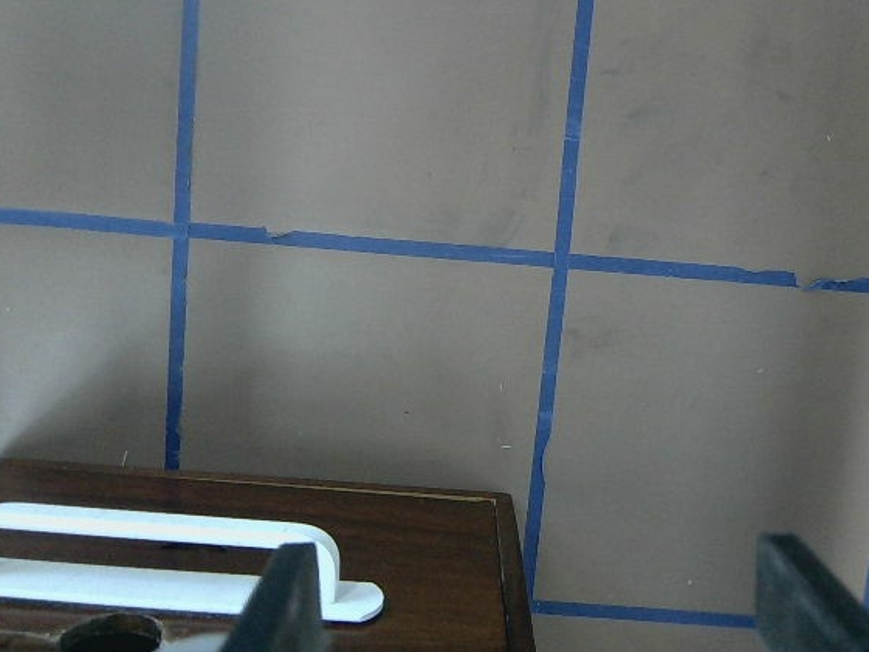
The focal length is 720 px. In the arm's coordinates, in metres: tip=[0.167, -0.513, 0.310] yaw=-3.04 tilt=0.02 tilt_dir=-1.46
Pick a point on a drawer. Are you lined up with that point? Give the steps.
Drawer: at (431, 553)
Going straight down, the gripper lands at: (498, 345)
Offset right in the image ~ -0.040 m
Offset up in the image ~ -0.101 m
Image right, in the arm's axes = (cos(yaw), sin(yaw)) = (cos(-3.04), sin(-3.04)) = (-0.995, -0.101)
Image up, in the arm's axes = (-sin(yaw), cos(yaw)) = (0.101, -0.995)
Move = offset right * image right + offset up * image up = -0.040 * (-0.995, -0.101) + (-0.101) * (0.101, -0.995) = (0.030, 0.105) m
Goal = tip + move = (0.167, -0.513) + (0.030, 0.105) = (0.197, -0.408) m
Length of the move = sqrt(0.030**2 + 0.105**2) = 0.109 m
Lined up (within 0.02 m)? 0.109 >= 0.02, so no
